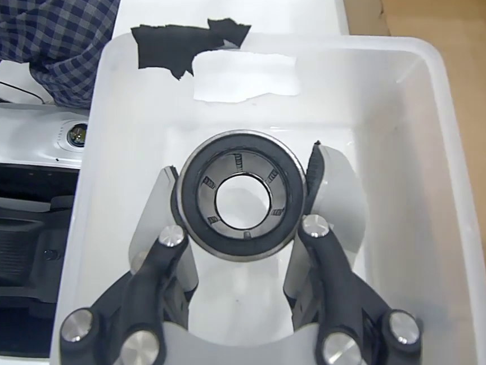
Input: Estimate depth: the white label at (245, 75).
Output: Approximately 7.0in
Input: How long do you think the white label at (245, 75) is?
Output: Approximately 2.7in
